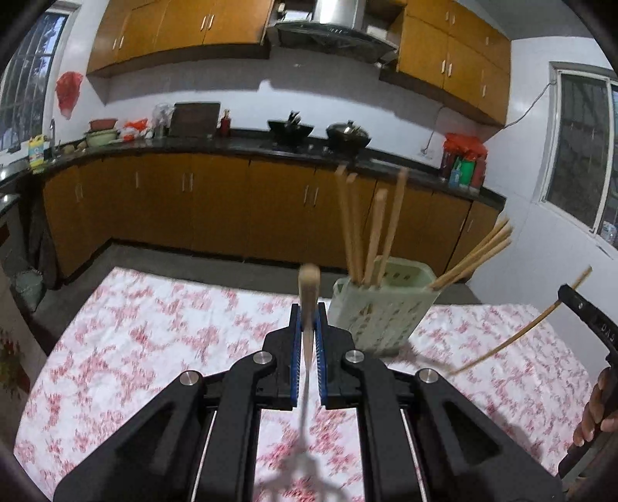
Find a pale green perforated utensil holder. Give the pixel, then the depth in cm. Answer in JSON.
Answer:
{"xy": [380, 308], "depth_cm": 27.7}

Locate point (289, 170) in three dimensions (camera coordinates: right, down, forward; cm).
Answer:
(-10.5, -46.3, 132.0)

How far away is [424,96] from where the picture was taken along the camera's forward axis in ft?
5.174

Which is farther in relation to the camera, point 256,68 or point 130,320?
point 256,68

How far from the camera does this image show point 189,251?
159.8 centimetres

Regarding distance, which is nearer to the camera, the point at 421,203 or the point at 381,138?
the point at 421,203

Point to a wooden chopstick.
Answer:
[309, 297]

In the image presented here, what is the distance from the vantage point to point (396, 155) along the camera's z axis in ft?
6.007

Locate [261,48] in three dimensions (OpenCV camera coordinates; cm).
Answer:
(-31.8, -137.6, 115.8)

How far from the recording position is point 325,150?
1513mm

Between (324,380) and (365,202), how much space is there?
4.762 ft

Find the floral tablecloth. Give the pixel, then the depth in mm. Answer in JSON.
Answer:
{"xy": [154, 347], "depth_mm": 271}

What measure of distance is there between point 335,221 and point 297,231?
0.801ft

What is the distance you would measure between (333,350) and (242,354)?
0.876 ft

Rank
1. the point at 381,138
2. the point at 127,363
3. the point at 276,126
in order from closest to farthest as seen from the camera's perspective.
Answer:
the point at 127,363 → the point at 276,126 → the point at 381,138

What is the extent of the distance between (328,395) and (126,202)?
1.845 metres

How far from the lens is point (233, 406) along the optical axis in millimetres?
54

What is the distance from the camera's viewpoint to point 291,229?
149.9 centimetres

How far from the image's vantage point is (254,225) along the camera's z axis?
4.834ft

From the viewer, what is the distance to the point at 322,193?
1.398 metres
